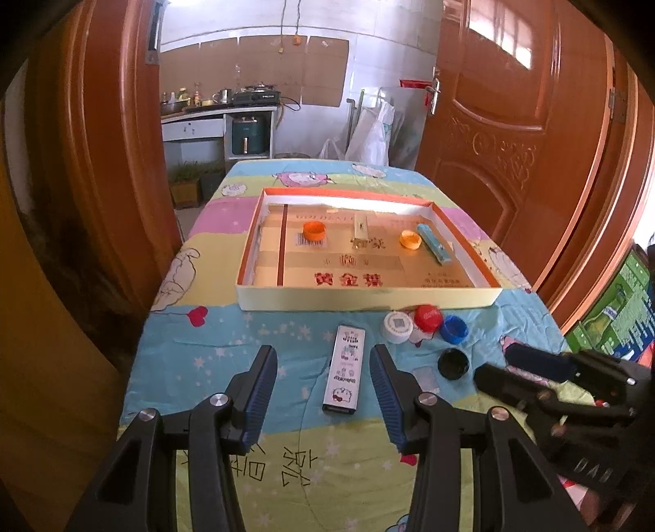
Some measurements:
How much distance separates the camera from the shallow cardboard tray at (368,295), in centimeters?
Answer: About 23.2 cm.
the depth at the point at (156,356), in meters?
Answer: Estimated at 0.179 m.
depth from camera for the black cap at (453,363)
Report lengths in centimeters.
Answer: Around 20.0 cm.
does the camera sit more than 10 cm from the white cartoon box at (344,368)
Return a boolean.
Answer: True
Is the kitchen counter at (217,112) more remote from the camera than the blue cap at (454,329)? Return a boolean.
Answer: True
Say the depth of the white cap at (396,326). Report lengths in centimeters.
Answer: The camera is 22.4 cm from the white cap at (396,326).
